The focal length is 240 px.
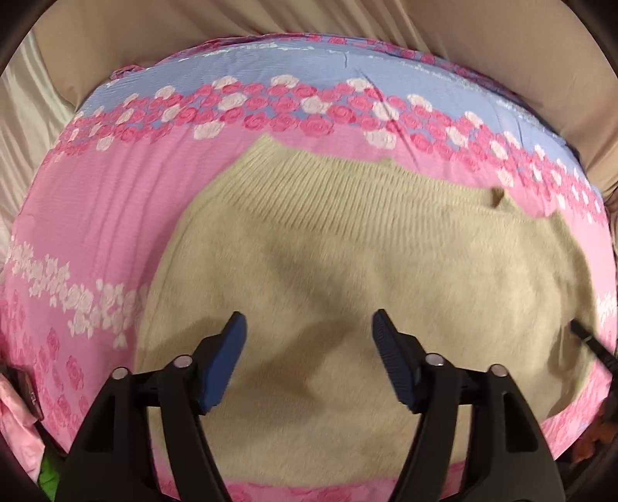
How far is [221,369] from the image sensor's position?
80mm

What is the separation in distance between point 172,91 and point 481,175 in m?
0.435

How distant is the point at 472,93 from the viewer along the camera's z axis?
0.966ft

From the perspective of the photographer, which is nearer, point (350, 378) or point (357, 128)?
point (350, 378)

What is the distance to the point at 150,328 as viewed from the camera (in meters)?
0.119

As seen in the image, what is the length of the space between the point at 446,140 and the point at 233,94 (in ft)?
0.900

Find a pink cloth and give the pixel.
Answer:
[16,417]

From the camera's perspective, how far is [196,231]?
148 millimetres

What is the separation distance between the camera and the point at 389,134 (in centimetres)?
23.2

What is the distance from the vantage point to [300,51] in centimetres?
29.0

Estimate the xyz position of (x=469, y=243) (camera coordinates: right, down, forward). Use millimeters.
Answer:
(139, -8, 174)

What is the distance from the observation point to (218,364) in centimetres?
7.9

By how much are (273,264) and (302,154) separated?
103 millimetres

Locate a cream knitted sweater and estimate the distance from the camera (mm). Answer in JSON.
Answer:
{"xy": [348, 251], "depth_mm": 156}

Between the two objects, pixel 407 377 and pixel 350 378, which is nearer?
pixel 407 377

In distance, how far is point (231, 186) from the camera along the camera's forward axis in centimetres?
16.8

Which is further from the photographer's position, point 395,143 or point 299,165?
point 395,143

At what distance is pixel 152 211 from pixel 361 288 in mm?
189

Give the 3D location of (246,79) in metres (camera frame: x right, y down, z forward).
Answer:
(-0.088, -0.237, 0.256)
